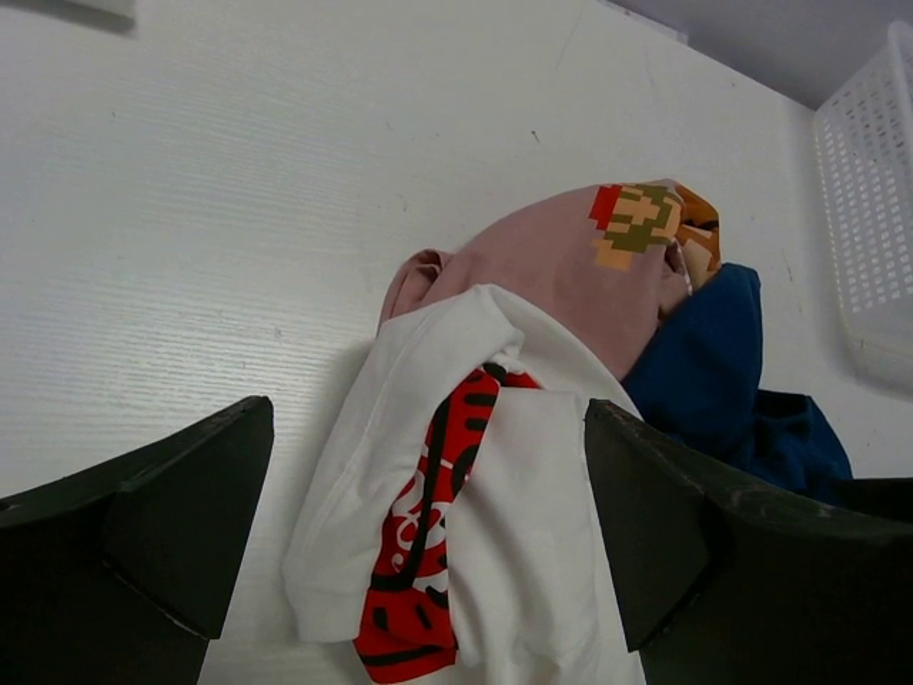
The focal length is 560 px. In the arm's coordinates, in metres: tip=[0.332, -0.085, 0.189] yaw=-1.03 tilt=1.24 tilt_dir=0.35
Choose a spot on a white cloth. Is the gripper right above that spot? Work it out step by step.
White cloth: at (534, 610)
Going straight down, the gripper lands at: (278, 466)
Offset right in the picture ≈ 0.100 m
Offset up in the picture ≈ -0.065 m
Picture right, in the arm's axes = (cos(yaw), sin(yaw)) = (cos(-1.03), sin(-1.03)) = (0.515, -0.857)
Picture up, in the arm's axes = (-sin(yaw), cos(yaw)) = (0.857, 0.515)
Move = offset right × picture right + offset up × picture up = 0.100 × (0.515, -0.857) + (-0.065) × (0.857, 0.515) = (-0.004, -0.119) m
New position = tip + move = (0.332, -0.085) + (-0.004, -0.119) = (0.328, -0.204) m
Distance to move = √((-0.004)² + (-0.119)²) = 0.119 m
Lined up (within 0.02 m)? 0.119 ≥ 0.02, so no
